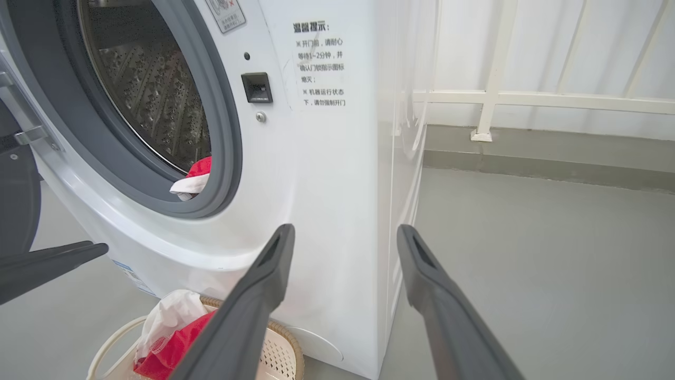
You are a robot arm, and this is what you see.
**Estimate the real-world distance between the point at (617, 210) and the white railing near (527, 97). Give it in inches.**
approx. 16.7 inches

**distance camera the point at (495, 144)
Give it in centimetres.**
approx. 90.8 centimetres

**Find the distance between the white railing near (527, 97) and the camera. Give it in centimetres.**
approx. 82.1 centimetres

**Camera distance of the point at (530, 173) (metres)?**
approx. 0.843 metres

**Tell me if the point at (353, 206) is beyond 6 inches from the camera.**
yes

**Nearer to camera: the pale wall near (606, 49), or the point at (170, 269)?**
the point at (170, 269)

